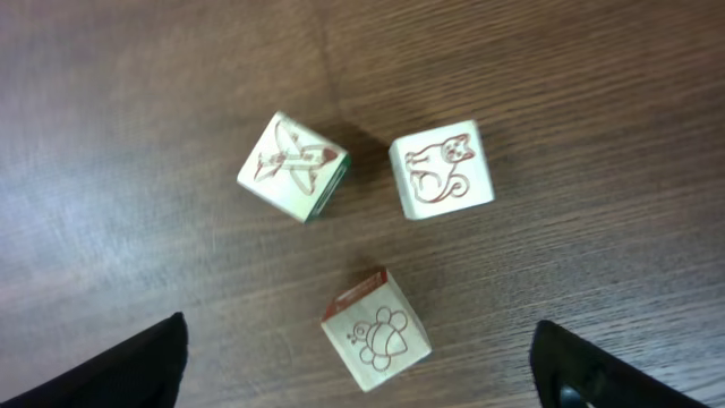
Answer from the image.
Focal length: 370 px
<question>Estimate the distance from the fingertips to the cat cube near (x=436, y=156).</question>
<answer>0.069 m from the fingertips.</answer>
